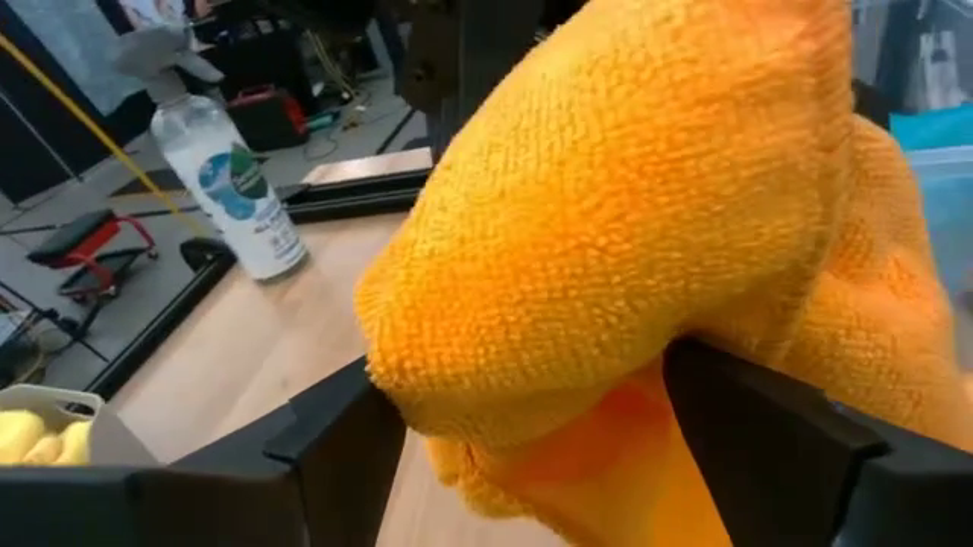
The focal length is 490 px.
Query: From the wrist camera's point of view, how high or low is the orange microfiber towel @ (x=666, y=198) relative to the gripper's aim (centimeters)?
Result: Up 4.2 centimeters.
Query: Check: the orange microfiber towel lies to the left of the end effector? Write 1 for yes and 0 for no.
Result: 0
